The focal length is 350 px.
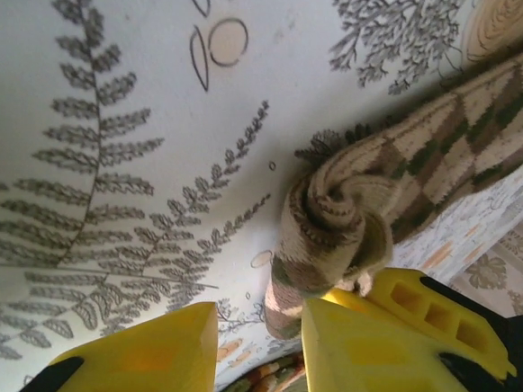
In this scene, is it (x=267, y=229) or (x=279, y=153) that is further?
(x=267, y=229)

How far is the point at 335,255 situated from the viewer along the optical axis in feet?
0.288

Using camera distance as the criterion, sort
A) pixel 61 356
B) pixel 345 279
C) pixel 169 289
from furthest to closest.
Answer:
pixel 345 279 > pixel 169 289 > pixel 61 356

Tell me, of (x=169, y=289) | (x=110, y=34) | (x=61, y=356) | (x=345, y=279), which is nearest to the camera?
(x=110, y=34)

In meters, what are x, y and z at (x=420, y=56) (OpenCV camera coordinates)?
(0.039, -0.035, 0.086)

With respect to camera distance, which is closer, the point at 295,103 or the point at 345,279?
the point at 295,103

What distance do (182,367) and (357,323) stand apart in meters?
0.037

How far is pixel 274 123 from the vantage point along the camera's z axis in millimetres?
72

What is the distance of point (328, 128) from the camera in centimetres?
8.5

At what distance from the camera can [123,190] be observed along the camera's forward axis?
0.201 ft

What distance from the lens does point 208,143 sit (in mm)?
65

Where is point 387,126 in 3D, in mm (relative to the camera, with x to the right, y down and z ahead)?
(36, -20, 101)

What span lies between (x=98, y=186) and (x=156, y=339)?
0.113ft

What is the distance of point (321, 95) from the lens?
0.245 ft

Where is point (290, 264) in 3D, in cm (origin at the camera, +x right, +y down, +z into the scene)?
(0.8, 1.8, 9.5)

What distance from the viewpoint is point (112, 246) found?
2.72 inches

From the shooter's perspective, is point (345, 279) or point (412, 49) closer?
point (412, 49)

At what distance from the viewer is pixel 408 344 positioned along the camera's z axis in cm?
6.8

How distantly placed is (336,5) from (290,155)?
3.3 centimetres

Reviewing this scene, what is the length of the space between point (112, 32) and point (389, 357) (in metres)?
0.076

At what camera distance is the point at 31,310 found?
2.67 inches

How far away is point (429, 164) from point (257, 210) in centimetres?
6.2
